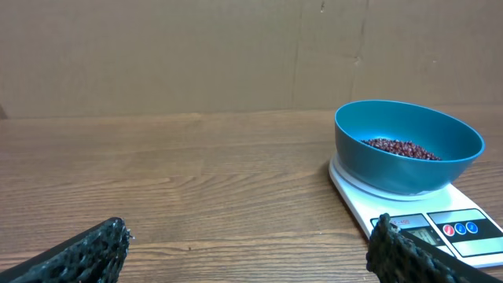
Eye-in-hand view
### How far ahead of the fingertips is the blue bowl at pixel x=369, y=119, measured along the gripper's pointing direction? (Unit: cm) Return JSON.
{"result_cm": 30.5}

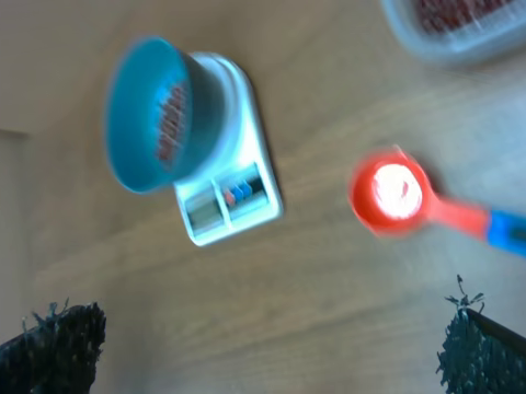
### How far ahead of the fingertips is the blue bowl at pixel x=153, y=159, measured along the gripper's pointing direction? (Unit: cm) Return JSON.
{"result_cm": 36.0}

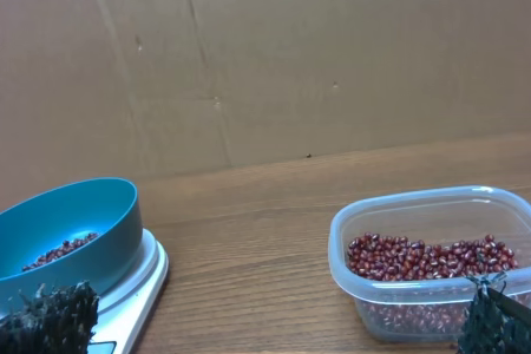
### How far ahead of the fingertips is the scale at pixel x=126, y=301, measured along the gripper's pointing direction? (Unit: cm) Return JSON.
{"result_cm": 20.0}

